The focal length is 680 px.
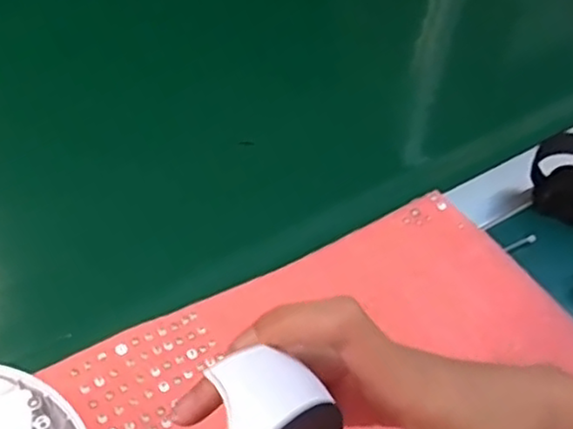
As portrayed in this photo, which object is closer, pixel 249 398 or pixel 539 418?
pixel 249 398

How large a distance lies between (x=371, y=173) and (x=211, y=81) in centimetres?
38.3

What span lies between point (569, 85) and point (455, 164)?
302mm

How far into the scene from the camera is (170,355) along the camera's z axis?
1.265 feet

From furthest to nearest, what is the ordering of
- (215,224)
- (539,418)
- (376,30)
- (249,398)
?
1. (215,224)
2. (376,30)
3. (539,418)
4. (249,398)

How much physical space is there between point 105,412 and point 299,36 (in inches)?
42.45

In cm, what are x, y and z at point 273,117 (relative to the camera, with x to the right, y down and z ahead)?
(-2.8, -19.3, 141.7)

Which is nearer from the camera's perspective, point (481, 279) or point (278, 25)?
point (481, 279)

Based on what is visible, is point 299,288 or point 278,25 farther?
point 278,25

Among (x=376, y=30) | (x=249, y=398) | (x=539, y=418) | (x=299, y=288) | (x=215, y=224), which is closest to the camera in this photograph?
(x=249, y=398)

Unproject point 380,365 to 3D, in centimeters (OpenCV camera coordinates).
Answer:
(3.2, 5.2, 23.2)

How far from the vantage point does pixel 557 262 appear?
0.462m

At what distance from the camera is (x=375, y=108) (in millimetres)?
1310

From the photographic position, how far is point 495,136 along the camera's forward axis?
1.034 meters

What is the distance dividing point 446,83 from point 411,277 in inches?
32.97

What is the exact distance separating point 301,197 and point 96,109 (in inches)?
18.92

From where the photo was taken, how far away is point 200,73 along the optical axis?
1.432m

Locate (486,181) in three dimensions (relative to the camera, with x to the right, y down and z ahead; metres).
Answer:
(0.162, -0.025, 0.559)

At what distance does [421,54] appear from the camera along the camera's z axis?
47.91 inches

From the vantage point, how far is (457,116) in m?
1.212

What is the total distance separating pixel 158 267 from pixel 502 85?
838 mm

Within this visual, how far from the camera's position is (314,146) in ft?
4.600

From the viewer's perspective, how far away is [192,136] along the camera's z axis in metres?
1.476
